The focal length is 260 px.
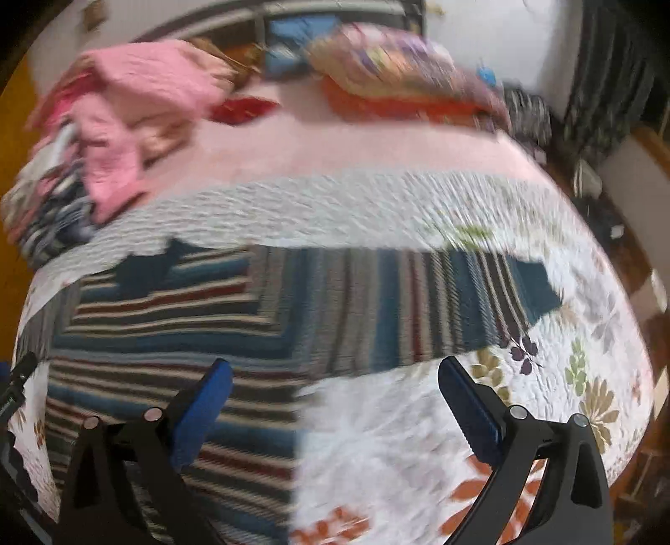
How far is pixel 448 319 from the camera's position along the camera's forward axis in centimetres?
27.7

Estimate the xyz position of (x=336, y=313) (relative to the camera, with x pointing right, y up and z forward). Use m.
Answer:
(0.002, -0.032, 0.287)

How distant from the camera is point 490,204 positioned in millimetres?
391

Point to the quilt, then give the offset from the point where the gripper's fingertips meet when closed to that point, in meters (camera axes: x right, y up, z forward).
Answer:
(377, 440), offset (0.042, -0.117, 0.090)

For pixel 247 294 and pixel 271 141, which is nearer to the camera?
pixel 247 294

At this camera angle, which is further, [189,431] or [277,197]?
[277,197]

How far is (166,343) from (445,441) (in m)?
0.34

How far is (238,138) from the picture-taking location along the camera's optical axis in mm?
582

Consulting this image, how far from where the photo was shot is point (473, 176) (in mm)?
439

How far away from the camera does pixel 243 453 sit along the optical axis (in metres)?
0.21

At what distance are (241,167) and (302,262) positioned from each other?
0.32m

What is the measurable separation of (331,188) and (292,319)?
251 millimetres

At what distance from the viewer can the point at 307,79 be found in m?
0.90

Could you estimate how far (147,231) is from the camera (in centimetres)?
39.6

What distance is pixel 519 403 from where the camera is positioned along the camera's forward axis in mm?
217

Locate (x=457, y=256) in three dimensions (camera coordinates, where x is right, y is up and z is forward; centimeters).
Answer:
(17.1, 3.9, 32.8)

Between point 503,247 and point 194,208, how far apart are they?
0.54 meters

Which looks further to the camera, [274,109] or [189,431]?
[274,109]
